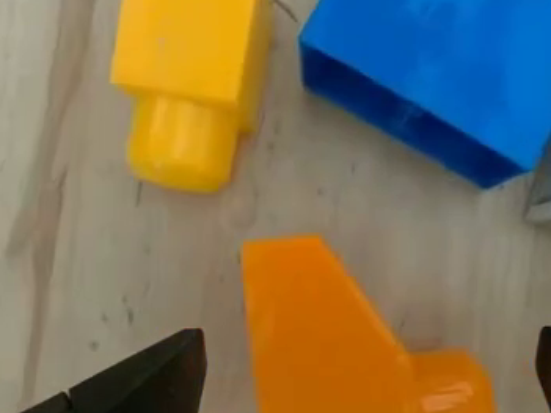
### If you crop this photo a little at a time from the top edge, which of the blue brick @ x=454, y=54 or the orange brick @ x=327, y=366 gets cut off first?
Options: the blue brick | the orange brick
the blue brick

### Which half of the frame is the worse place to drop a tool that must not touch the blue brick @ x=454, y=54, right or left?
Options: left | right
right

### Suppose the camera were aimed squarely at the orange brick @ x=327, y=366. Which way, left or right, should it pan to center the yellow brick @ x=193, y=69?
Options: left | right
left

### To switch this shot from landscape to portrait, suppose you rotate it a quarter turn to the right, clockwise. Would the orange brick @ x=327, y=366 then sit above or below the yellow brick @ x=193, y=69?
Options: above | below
below

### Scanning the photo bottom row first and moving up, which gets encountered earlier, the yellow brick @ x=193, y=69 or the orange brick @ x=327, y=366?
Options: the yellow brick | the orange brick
the orange brick

